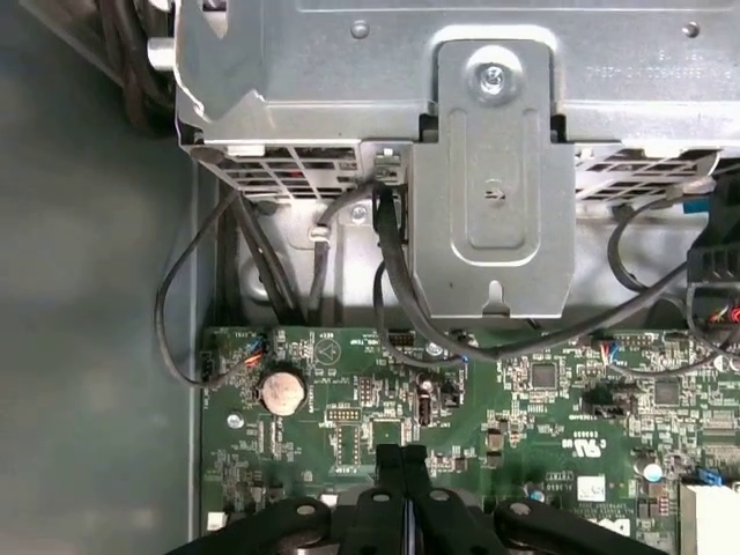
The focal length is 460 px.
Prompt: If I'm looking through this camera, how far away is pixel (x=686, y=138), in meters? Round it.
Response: ~0.14 m.

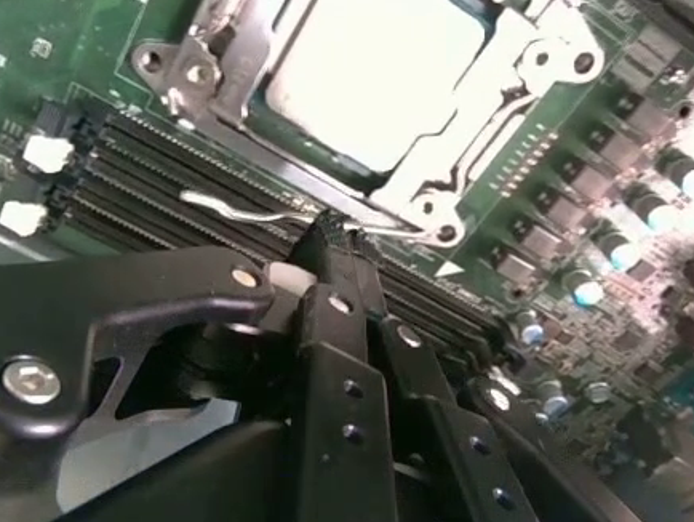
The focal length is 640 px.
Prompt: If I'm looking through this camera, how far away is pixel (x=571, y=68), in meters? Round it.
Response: ~0.17 m.

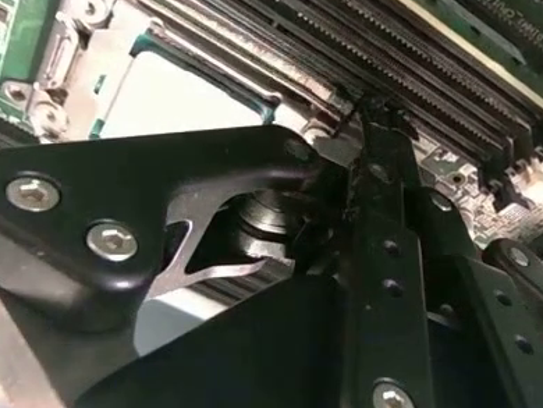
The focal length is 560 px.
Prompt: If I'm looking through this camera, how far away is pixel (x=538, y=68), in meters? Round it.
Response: ~0.12 m.

